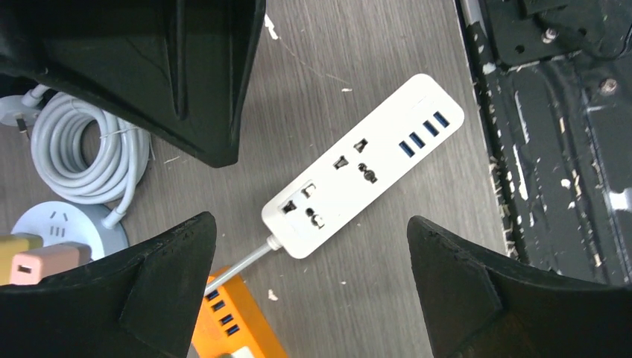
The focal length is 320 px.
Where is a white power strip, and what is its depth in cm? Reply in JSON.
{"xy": [417, 117], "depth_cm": 22.4}
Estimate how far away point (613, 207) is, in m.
0.223
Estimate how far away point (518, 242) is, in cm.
24.0
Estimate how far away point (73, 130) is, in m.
0.296
